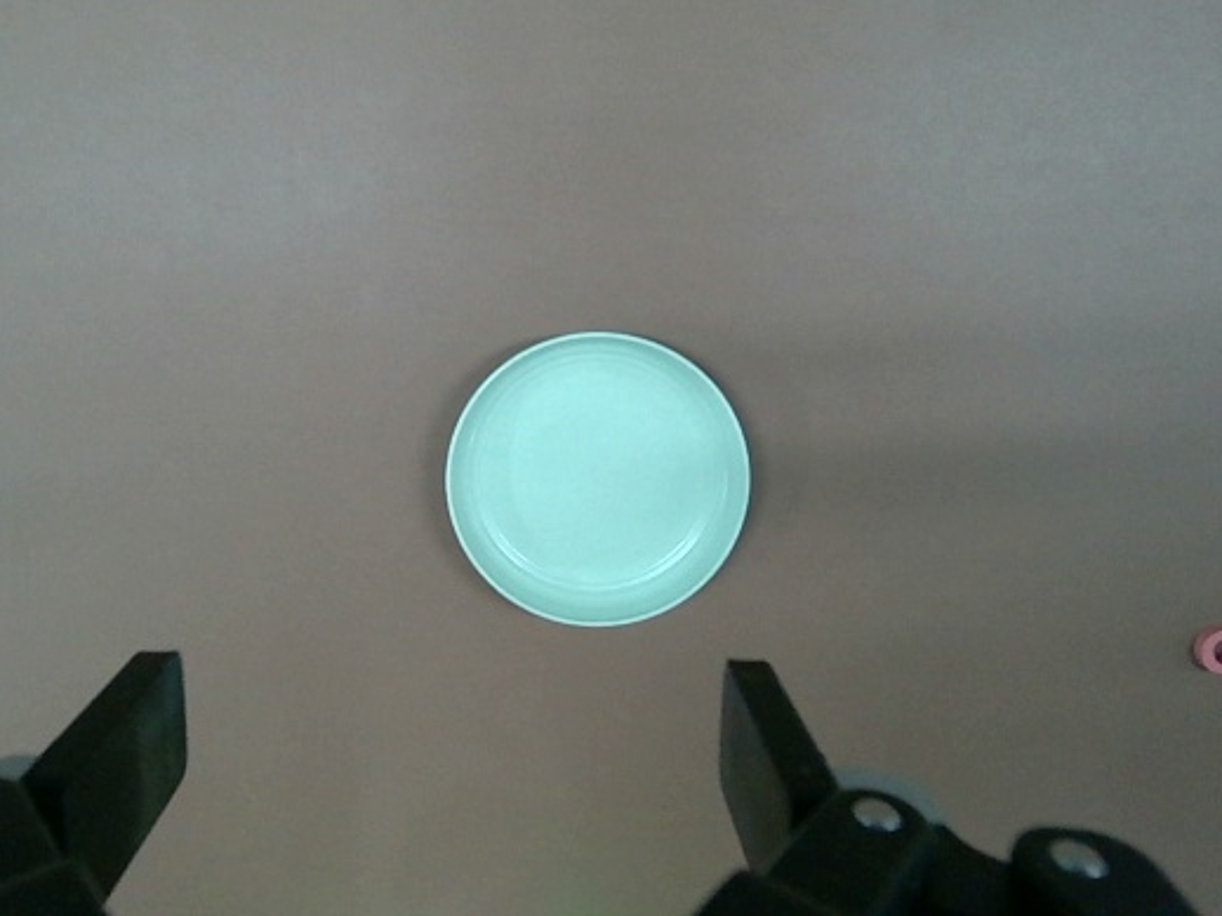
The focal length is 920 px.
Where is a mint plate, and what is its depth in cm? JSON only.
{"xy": [596, 479], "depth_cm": 62.3}
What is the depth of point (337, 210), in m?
0.609
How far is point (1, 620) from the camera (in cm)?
65.5
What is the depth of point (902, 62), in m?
0.585
